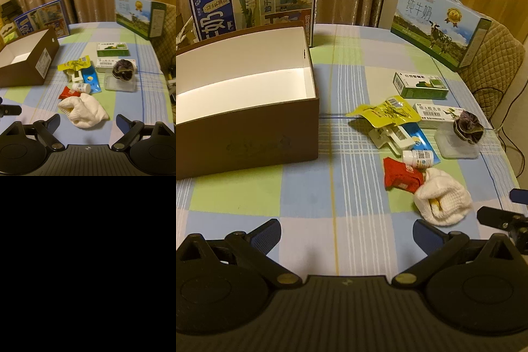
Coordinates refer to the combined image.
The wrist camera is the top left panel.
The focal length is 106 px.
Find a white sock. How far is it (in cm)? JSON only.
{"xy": [86, 112], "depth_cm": 20.9}
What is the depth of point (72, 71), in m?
0.321
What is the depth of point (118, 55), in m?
0.368
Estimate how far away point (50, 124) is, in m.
0.099
